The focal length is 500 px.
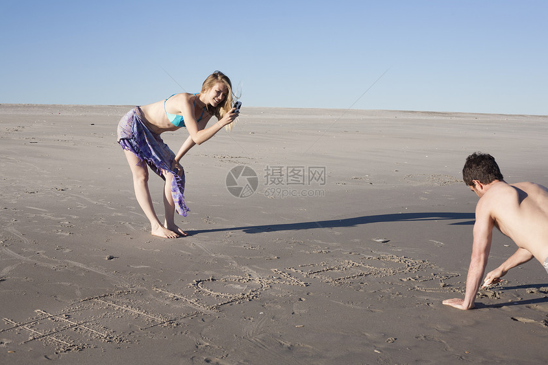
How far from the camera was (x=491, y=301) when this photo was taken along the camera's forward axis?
3378 millimetres

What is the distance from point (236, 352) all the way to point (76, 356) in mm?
794

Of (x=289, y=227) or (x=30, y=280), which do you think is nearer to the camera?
(x=30, y=280)

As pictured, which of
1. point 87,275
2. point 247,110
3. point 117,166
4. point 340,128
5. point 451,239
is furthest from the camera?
point 247,110

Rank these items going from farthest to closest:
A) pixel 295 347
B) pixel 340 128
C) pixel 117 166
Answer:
pixel 340 128 → pixel 117 166 → pixel 295 347

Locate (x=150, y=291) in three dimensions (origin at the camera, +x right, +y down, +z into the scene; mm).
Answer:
(-852, 753, 3459)

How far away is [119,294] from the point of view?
11.1 ft

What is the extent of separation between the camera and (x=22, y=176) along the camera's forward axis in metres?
7.67

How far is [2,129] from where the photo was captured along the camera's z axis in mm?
14554

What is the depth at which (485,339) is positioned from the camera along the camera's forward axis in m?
2.78

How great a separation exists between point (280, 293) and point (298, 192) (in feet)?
13.3

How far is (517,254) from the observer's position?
3.31 m

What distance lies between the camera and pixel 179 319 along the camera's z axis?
2.96m

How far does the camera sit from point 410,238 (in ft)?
16.5

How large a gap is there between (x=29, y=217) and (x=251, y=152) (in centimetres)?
682

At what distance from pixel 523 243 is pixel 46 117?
72.3 feet

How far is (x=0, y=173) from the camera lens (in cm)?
786

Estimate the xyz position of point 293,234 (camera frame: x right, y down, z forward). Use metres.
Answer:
(0.20, 0.54, 5.14)

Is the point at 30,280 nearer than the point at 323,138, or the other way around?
the point at 30,280

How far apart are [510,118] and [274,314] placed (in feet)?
169

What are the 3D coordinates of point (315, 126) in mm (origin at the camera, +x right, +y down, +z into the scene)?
(1783, -2363, 21226)

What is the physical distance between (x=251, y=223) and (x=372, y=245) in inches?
57.3

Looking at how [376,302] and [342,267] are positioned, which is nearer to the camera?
[376,302]
